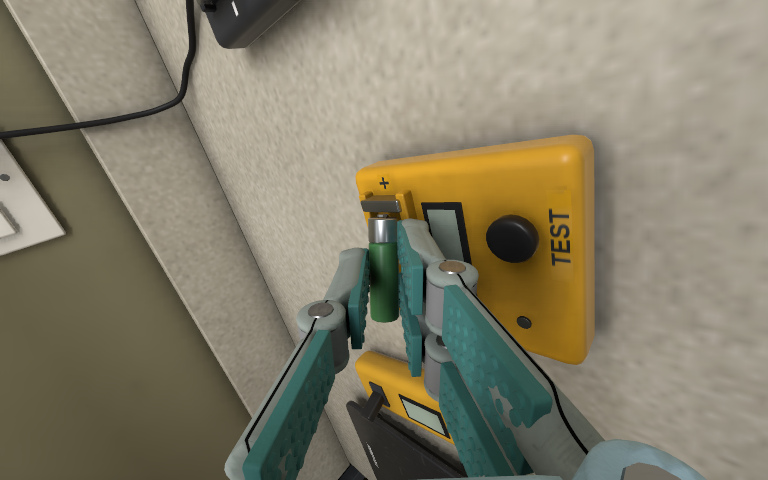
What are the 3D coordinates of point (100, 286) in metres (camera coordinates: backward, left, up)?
(-0.307, 0.284, -0.047)

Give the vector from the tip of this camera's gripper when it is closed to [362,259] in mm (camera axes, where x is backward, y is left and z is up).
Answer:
(-1, 9, 10)

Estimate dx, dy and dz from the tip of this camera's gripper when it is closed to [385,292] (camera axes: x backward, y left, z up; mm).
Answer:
(-10, 0, -6)

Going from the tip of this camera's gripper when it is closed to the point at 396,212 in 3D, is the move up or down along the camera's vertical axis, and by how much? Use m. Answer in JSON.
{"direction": "up", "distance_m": 0.030}

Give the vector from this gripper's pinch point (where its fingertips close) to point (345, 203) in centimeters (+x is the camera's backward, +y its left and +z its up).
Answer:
(-8.5, 2.7, 4.4)

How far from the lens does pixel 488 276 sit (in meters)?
0.130

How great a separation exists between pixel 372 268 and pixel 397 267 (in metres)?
0.012

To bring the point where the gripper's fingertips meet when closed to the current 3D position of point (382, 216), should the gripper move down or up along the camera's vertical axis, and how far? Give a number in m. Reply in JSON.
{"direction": "up", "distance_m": 0.029}

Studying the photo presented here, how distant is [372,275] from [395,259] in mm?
13

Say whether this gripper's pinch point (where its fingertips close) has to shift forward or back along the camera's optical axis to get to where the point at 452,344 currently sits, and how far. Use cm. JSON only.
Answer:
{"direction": "back", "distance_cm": 4.9}

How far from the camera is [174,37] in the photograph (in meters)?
0.274

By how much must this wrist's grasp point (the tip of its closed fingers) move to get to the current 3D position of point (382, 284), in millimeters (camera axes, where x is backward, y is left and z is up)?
(-10, 1, -2)

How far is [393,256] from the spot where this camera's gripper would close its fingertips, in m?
0.015

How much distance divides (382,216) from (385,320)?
1.89 inches

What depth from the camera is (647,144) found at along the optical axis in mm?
96

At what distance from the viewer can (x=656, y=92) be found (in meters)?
0.090

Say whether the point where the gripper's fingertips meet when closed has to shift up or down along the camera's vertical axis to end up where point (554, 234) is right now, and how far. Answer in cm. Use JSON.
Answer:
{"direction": "up", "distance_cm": 2.0}

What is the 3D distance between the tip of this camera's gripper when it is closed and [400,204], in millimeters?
35

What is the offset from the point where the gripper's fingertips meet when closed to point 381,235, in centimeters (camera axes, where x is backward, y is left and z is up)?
(-0.7, 0.1, 2.0)

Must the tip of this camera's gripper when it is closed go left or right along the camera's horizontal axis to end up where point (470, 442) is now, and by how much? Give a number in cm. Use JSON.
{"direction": "right", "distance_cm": 2.0}
